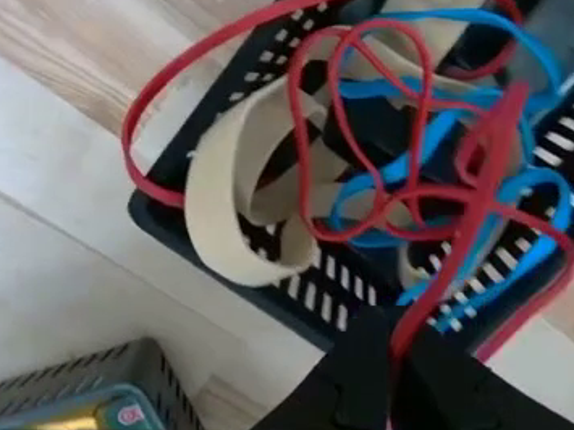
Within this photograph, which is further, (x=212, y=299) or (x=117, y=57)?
(x=212, y=299)

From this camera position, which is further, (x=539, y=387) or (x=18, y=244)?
(x=539, y=387)

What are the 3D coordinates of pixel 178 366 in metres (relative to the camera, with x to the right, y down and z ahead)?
(-0.046, 0.066, 0.230)

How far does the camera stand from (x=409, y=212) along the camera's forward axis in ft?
0.583

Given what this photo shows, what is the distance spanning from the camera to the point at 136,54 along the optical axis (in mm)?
186

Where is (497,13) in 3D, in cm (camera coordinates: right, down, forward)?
(6.7, -6.4, 16.2)

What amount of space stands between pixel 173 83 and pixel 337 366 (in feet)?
0.461

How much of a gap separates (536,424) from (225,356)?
0.603 ft

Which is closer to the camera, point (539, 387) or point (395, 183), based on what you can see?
point (395, 183)

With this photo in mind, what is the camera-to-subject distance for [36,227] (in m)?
0.209

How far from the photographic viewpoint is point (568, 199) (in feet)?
0.507

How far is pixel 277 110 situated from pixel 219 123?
17mm

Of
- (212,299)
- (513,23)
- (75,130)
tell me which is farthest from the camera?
(212,299)

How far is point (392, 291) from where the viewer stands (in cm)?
20.6

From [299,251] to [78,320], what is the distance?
0.113m

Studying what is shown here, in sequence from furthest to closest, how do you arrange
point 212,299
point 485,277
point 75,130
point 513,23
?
1. point 212,299
2. point 75,130
3. point 485,277
4. point 513,23

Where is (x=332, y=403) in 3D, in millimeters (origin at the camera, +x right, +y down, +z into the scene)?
(6, 23, 64)

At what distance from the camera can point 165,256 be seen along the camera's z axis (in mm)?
212

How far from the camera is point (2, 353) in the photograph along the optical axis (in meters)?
0.228

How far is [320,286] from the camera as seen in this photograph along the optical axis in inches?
7.12

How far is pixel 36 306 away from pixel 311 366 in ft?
0.381

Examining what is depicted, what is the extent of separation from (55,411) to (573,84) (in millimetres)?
217

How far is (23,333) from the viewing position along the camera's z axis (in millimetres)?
225
